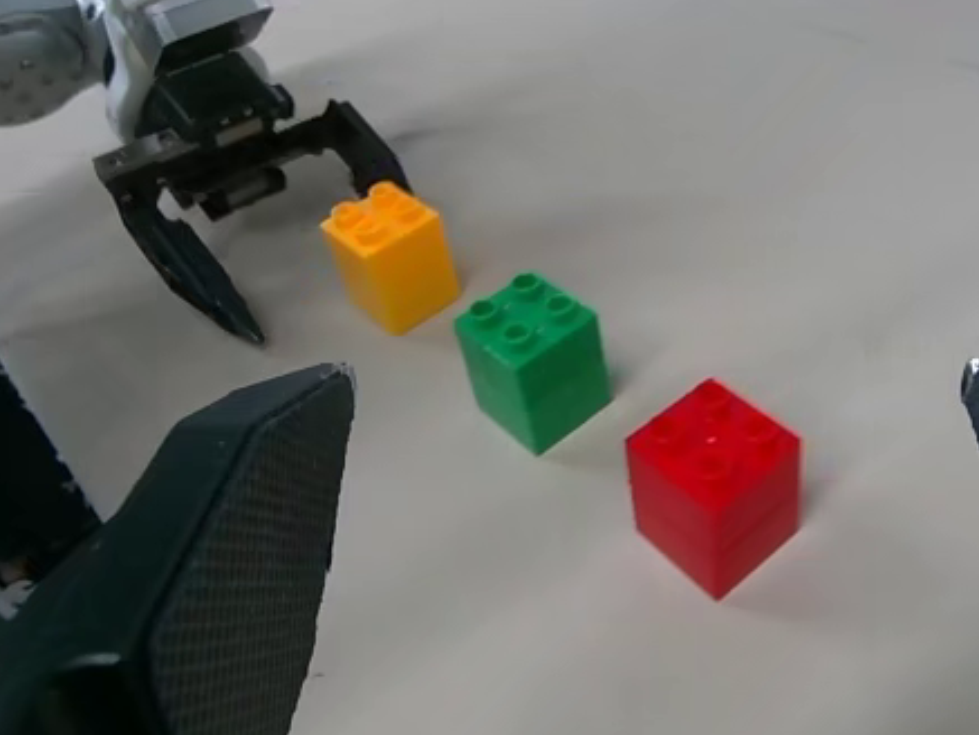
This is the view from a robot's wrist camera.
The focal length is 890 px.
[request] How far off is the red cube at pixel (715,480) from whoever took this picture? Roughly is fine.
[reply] About 19 cm
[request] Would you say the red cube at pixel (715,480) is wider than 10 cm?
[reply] No
